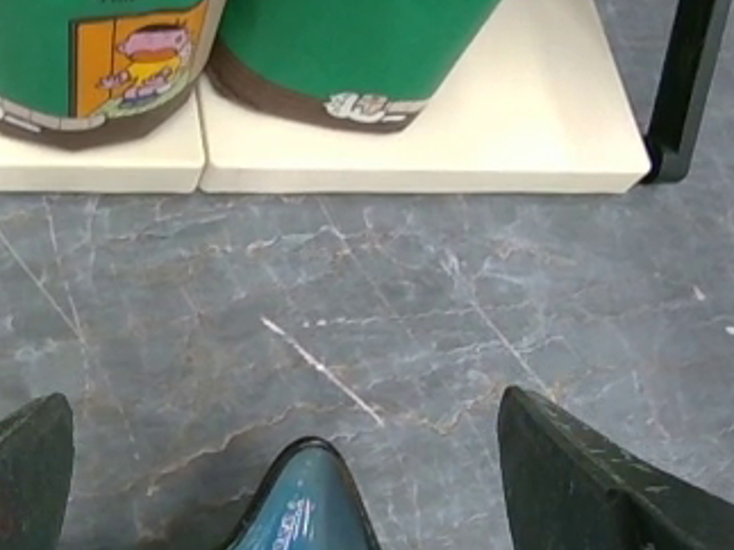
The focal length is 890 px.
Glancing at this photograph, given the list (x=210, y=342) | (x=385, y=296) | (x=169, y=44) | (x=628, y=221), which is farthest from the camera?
(x=628, y=221)

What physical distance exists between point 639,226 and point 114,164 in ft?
0.91

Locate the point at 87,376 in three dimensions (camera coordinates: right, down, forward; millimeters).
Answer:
(-109, 39, 339)

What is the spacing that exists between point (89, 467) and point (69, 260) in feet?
0.28

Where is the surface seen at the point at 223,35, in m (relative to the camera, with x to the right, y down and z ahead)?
(-0.058, -0.096, 0.355)

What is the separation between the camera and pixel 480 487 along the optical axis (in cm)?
38.6

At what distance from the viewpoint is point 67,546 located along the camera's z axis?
0.31 m

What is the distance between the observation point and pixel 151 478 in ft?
1.09

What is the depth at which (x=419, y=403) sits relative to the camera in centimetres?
39.0

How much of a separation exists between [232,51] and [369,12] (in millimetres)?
65

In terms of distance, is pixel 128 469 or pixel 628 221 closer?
pixel 128 469

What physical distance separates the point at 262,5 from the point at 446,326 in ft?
0.54

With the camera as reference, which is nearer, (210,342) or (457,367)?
(210,342)

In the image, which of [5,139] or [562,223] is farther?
[562,223]

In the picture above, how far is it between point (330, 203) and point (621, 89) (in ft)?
0.57

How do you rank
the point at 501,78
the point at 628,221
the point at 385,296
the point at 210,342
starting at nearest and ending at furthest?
the point at 210,342 < the point at 385,296 < the point at 501,78 < the point at 628,221

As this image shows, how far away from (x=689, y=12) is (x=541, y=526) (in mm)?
401

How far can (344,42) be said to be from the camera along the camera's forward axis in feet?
1.11

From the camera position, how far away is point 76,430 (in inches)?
12.96

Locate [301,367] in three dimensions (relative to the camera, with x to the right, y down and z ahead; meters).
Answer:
(-0.028, 0.039, 0.375)

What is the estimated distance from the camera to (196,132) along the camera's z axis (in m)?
0.37

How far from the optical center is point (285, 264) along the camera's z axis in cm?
39.1

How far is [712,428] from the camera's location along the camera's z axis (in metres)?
0.45
